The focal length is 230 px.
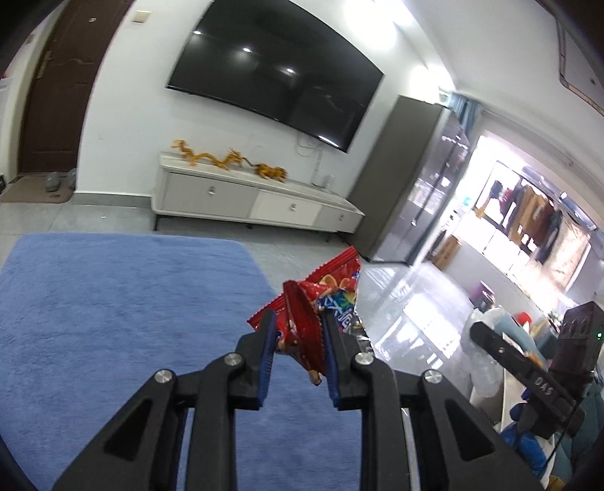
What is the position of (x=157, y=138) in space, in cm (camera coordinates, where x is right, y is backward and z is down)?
(-87.5, -110.8, -72.1)

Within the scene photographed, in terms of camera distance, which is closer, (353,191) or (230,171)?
(230,171)

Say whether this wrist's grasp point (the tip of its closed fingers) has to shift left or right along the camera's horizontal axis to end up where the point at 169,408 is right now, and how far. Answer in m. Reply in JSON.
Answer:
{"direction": "left", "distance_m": 0.042}

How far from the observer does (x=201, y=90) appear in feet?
3.36

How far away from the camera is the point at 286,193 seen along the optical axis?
1.59 metres

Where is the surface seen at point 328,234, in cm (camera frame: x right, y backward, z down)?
(30.2, -236.1, -20.3)

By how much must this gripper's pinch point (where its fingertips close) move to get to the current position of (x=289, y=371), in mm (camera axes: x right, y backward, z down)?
(-14, -194, 144)

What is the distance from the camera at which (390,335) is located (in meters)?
1.34

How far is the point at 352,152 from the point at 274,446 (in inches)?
89.15

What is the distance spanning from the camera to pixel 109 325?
23.7 centimetres

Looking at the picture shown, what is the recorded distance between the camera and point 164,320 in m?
0.30

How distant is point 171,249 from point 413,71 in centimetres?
280.2

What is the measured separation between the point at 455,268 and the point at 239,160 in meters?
3.81

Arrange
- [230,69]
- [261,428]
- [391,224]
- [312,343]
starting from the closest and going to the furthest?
1. [312,343]
2. [261,428]
3. [230,69]
4. [391,224]

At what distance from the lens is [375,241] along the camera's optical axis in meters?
2.13

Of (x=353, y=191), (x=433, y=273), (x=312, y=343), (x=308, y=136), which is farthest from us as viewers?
(x=433, y=273)

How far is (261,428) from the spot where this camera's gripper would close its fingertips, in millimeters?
211

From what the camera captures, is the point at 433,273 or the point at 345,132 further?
the point at 433,273

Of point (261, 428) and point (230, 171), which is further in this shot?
point (230, 171)

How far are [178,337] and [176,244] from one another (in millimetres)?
239

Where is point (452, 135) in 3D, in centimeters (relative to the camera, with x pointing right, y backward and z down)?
(152.5, -169.5, -117.9)

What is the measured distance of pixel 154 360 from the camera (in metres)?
0.24

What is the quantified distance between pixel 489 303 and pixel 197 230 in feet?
12.13

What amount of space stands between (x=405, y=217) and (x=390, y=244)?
1.038 feet

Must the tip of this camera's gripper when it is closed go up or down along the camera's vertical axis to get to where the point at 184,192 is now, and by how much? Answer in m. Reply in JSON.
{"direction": "up", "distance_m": 0.386}

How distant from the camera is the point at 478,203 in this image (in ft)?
10.14

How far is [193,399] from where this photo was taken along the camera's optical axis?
0.07 m
